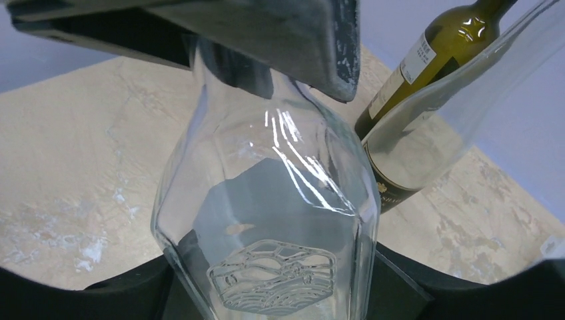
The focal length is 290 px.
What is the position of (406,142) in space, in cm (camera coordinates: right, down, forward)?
(10.8, -1.9, 26.3)

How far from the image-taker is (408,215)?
40.5 cm

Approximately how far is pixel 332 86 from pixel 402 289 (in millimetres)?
58

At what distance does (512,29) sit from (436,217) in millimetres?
288

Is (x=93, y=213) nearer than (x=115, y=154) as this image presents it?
Yes

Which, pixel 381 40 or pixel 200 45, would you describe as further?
pixel 381 40

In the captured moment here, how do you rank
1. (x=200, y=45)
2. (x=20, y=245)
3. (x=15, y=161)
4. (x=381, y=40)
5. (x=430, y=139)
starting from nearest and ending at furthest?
1. (x=200, y=45)
2. (x=430, y=139)
3. (x=20, y=245)
4. (x=15, y=161)
5. (x=381, y=40)

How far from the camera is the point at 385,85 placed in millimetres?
378

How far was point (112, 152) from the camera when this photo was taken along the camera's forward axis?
340 millimetres

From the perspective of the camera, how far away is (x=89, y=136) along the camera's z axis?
343 millimetres

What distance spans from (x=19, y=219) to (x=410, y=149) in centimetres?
38.4

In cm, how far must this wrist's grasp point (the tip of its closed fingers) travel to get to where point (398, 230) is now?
29.2

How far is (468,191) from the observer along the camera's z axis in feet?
1.50

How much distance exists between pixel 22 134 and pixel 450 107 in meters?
0.44

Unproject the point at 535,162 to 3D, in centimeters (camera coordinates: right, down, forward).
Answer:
(40.9, -0.2, 47.1)

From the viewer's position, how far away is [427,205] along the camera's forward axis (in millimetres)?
423

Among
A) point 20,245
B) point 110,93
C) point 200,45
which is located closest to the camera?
point 200,45

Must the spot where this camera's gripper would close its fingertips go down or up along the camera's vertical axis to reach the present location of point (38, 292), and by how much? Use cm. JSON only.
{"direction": "up", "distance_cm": 1.7}

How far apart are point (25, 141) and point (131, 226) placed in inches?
6.21

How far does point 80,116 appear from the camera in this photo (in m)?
0.35

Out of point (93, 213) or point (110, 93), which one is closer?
point (93, 213)

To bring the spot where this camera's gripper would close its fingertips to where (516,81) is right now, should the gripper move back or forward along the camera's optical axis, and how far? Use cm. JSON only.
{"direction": "forward", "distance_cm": 5.2}

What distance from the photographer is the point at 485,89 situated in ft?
0.69

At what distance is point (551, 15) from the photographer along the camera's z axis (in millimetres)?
168

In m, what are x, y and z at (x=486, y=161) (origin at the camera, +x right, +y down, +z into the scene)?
(0.351, -0.003, 0.505)

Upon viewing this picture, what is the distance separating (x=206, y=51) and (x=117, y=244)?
0.28 metres

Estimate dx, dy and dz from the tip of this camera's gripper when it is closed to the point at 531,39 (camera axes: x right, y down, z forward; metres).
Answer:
(0.156, -0.114, 0.034)
